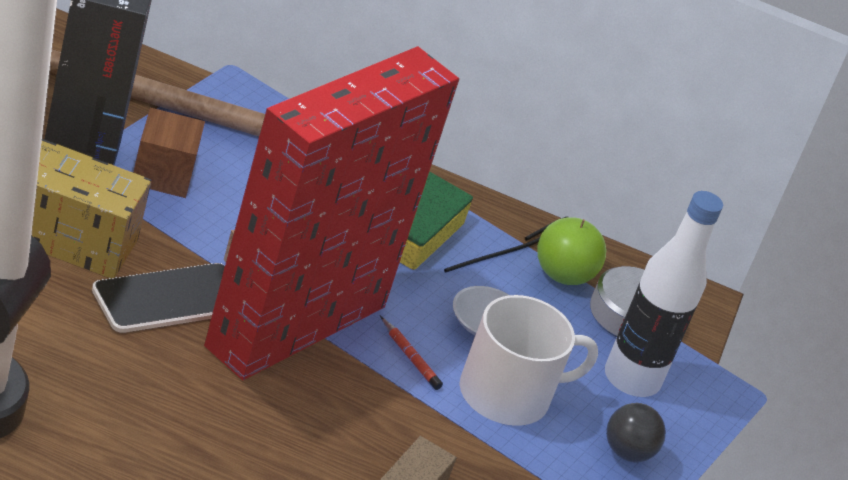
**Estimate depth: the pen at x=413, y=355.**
2.3 m.

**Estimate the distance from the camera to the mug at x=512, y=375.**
2.2 m.

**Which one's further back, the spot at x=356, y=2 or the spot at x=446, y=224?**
The spot at x=356, y=2.

